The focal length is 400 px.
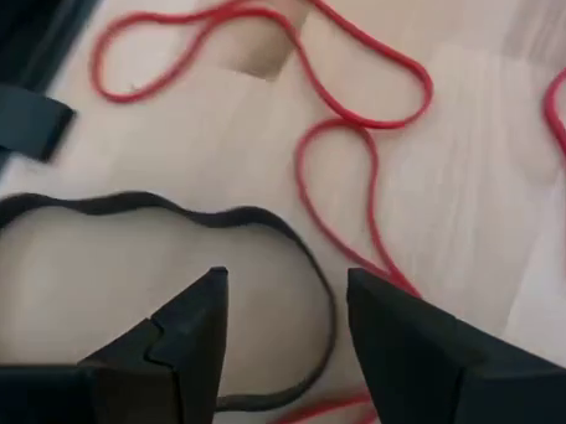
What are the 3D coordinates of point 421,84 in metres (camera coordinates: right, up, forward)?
(0.045, 0.042, 0.137)

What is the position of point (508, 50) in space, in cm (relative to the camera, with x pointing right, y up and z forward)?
(7.2, 5.2, 13.6)

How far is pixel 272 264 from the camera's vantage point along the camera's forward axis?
12.9 centimetres

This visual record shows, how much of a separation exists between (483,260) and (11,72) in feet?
0.635

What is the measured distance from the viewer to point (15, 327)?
0.440 ft

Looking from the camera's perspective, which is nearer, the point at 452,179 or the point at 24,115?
the point at 452,179

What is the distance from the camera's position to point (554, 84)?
131mm

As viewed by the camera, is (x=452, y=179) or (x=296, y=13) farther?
(x=296, y=13)

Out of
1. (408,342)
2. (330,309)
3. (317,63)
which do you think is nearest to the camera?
(408,342)

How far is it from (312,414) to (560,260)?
0.272ft

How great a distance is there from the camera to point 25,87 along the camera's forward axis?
0.513 feet

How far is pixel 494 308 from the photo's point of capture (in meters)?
0.118

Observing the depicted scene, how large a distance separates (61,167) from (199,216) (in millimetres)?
61

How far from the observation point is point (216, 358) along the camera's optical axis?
8.6cm

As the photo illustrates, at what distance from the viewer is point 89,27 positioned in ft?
0.530

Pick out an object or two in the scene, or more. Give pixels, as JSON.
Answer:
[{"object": "red band", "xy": [413, 76]}, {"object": "black band", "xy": [258, 218]}]

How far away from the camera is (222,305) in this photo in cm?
9.1

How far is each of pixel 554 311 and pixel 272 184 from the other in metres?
0.089
